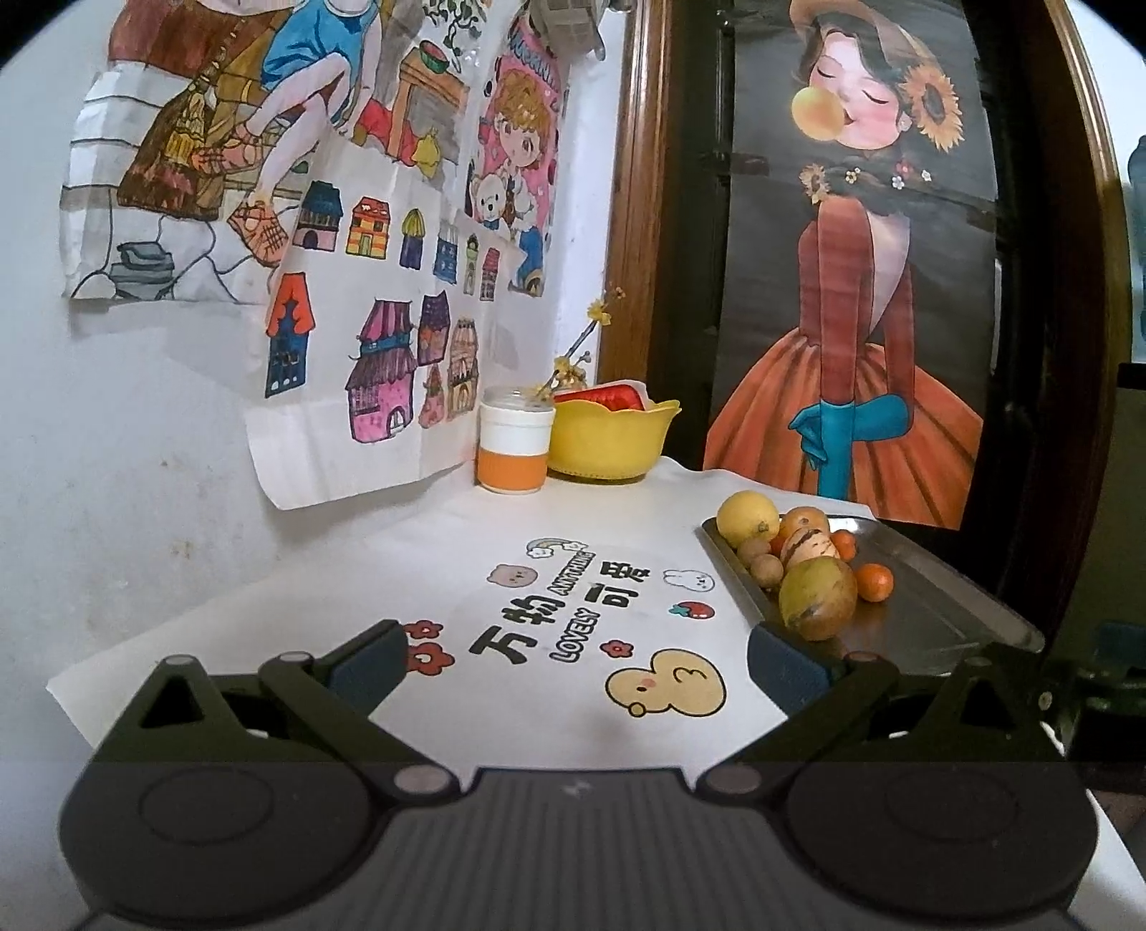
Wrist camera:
Does the cup stretch wider than 120 millimetres? True or false? -> False
How long is it, the cup? Roughly is fine. Say it as you would aloud. -> One hundred eighteen millimetres
So how far away from us is the metal tray in this picture? Roughly is fine. Say it as you would aloud. -> Three hundred twenty-nine millimetres
